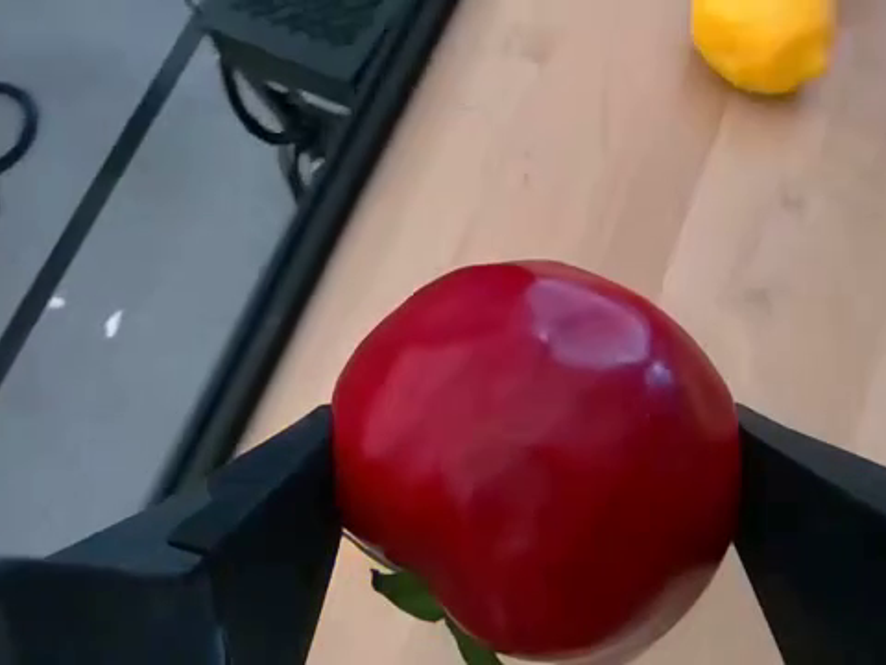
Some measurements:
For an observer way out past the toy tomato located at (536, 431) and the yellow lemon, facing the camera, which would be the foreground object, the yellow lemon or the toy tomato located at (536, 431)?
the yellow lemon
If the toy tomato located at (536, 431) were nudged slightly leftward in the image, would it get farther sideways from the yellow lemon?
yes
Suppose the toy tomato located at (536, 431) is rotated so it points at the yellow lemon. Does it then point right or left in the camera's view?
right
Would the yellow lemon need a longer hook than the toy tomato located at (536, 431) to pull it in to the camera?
yes
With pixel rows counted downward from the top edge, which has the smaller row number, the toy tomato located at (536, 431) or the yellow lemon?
the yellow lemon
